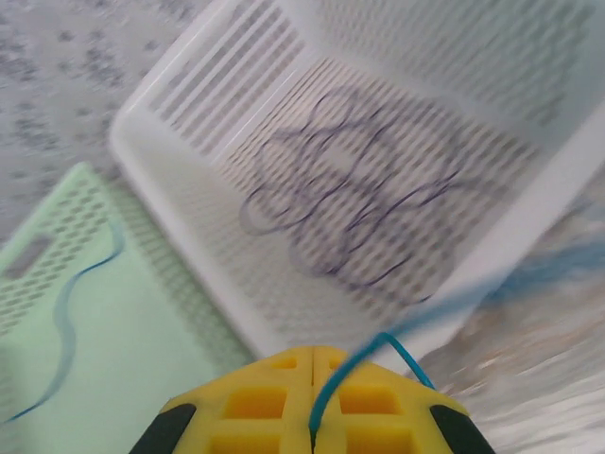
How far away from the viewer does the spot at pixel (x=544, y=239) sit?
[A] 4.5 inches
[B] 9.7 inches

[B] 9.7 inches

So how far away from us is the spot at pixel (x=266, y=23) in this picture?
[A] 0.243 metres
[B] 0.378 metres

[B] 0.378 metres

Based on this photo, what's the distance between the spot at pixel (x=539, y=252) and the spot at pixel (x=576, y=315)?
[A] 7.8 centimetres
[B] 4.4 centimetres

[B] 4.4 centimetres

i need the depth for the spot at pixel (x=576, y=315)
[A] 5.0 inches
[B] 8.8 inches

[B] 8.8 inches

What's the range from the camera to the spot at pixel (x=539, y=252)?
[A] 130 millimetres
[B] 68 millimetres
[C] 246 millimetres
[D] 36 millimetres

[C] 246 millimetres

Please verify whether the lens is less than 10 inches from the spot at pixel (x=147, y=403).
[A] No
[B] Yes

[A] No

